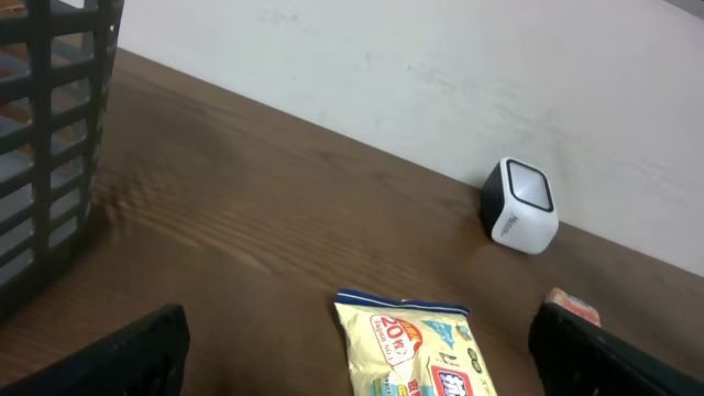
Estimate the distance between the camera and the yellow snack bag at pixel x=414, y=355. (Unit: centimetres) 25.3
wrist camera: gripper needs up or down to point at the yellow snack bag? down
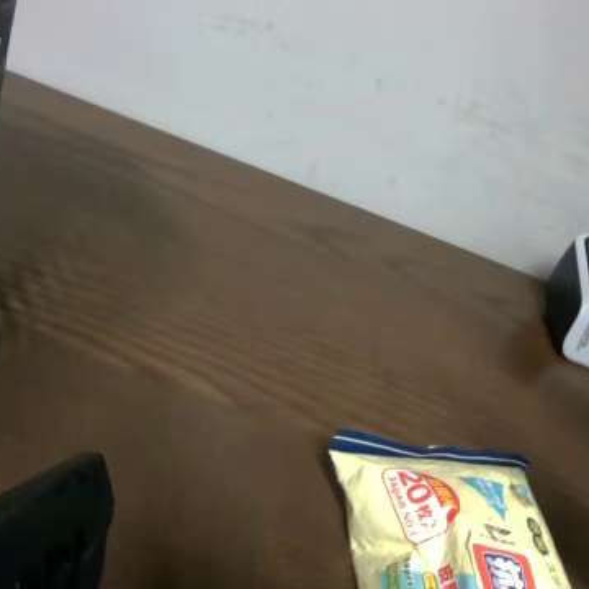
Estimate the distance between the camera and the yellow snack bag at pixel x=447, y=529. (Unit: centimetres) 25.3
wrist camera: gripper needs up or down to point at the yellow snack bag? down
